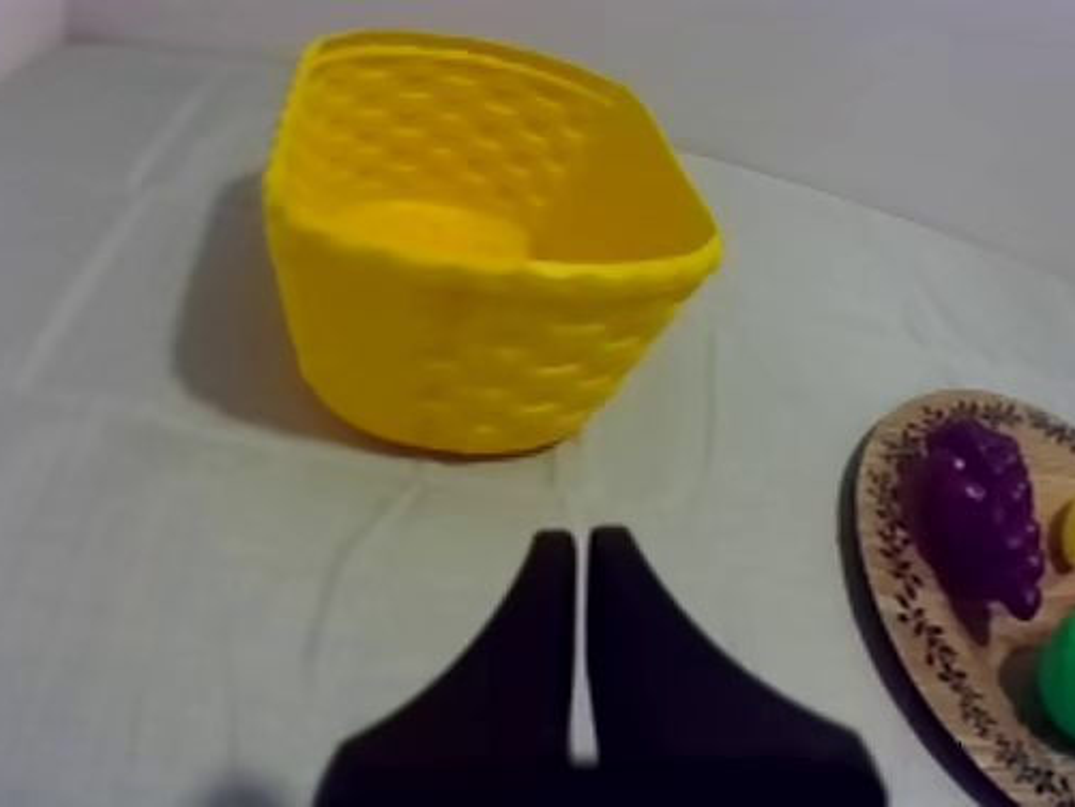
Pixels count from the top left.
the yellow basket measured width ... 170 mm.
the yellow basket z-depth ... 303 mm.
